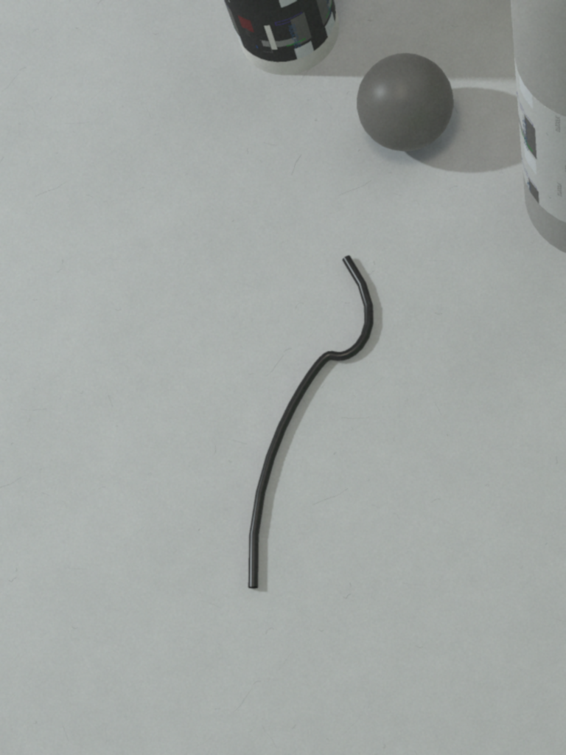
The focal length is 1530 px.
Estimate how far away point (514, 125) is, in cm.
91.2
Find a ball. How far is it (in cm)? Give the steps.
Pixel: (404, 102)
Endpoints: (404, 53), (404, 150)
Size in pixels = 150 - 53 = 97 px
True size ~ 5.5 cm
Distance = focal length * true size / size in pixels = 1530 * 5.5 / 97 = 86.8 cm
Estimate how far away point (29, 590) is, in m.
0.864
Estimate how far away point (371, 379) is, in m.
0.871
